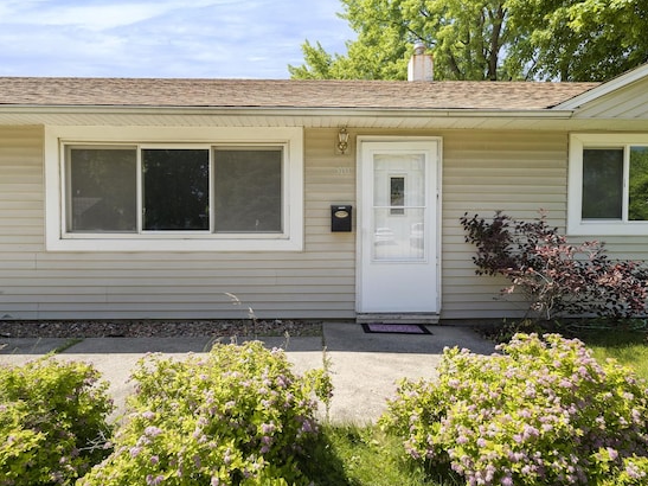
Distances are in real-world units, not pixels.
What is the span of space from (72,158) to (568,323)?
6328 mm

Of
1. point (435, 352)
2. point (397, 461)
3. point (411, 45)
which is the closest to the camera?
point (397, 461)

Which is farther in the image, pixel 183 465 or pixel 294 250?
pixel 294 250

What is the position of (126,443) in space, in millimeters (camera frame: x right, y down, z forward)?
(-833, 845, 1987)

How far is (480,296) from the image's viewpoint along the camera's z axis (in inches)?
231

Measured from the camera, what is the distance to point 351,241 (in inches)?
229

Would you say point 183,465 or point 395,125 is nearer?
point 183,465

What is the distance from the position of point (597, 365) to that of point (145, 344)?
4.15 metres

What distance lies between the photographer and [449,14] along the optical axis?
18.0 metres

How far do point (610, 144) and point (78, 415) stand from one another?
6230 mm

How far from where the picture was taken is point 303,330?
218 inches

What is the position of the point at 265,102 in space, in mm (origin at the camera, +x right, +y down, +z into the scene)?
(-668, -1615, 5425)

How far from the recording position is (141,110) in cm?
494

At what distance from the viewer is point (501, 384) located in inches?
91.6

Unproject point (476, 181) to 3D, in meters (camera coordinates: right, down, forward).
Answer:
(1.88, -0.75, 5.81)

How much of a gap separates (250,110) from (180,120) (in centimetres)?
82

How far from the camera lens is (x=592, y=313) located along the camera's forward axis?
578 cm

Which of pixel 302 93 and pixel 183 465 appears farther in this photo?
pixel 302 93

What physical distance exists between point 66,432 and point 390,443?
1.67m

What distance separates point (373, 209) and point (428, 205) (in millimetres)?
668

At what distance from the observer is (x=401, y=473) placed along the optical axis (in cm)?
243

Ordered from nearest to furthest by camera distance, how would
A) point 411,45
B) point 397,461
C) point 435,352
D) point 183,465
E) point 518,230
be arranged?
point 183,465, point 397,461, point 435,352, point 518,230, point 411,45

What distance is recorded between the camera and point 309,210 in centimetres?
577
